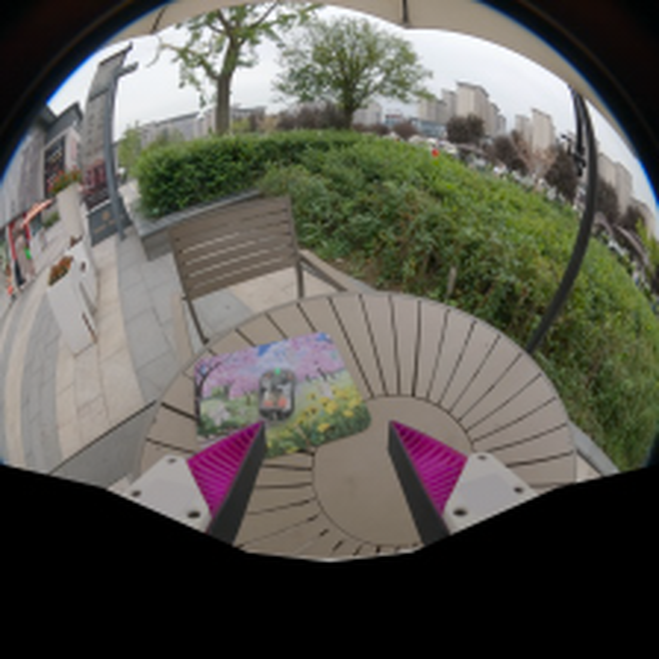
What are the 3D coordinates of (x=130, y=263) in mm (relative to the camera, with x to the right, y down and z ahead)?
(-2371, -778, 2295)

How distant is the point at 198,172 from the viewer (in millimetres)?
2394

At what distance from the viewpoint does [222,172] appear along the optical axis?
261.4cm

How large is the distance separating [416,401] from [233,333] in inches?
14.82

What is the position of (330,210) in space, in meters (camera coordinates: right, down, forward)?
(0.010, -1.113, 2.251)

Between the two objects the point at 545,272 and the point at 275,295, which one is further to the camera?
the point at 275,295

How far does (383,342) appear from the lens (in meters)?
0.504

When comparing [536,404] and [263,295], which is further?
[263,295]

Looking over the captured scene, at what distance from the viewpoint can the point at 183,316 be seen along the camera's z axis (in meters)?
0.731

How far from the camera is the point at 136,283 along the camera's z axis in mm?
1975

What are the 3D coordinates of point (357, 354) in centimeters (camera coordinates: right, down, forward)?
(5.2, 4.9, 48.1)

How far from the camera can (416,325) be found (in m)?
0.546

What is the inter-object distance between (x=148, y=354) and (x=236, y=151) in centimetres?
277.1

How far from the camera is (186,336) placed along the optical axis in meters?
0.658

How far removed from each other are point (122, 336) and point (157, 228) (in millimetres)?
1381

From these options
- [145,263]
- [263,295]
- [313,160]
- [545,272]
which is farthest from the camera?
[313,160]

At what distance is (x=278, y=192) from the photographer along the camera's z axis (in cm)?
245.4

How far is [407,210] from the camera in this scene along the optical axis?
1818mm

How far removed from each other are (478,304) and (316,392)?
5.083 feet

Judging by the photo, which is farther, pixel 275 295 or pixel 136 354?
pixel 275 295

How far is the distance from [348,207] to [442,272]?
3.636 feet

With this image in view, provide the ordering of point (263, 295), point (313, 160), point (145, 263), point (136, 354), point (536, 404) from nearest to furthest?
point (536, 404), point (136, 354), point (263, 295), point (145, 263), point (313, 160)

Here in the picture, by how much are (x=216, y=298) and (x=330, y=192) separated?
1.455 m
